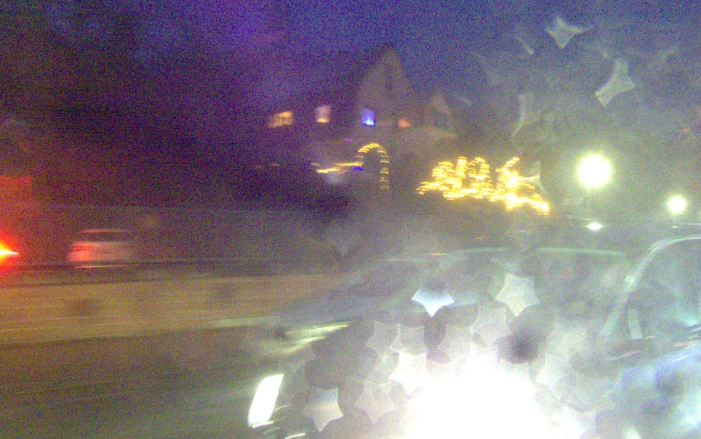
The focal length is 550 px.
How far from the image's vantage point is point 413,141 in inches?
1254

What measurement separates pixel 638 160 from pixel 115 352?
75.2m

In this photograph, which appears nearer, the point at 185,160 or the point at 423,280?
the point at 423,280

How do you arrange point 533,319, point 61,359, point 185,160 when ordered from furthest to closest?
point 185,160
point 61,359
point 533,319

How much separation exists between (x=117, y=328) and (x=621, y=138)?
2980 inches

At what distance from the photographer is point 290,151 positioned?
25.9 m

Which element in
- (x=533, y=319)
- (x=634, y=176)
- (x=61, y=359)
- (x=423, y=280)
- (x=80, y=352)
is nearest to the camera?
(x=423, y=280)

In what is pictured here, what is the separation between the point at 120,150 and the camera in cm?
3334

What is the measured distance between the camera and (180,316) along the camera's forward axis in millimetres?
9607

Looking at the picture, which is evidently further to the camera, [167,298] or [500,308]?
[167,298]

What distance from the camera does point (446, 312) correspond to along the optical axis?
3870 millimetres

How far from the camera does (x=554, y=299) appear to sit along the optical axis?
4.29 meters

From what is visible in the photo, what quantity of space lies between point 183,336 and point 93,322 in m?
1.38

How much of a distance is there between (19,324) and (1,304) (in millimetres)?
373

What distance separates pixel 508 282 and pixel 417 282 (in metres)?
1.02

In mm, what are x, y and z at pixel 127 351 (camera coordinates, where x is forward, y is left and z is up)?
(7649, 3095, -1762)

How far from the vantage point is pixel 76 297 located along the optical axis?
8755 millimetres

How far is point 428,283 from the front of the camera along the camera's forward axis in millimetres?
3915

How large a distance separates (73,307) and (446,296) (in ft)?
23.0

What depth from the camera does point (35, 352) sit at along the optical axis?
8.15 metres

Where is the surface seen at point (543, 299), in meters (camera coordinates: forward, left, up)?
(4.35, -1.56, -0.62)

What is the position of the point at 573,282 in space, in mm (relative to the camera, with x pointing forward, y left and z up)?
(5134, -2123, -572)
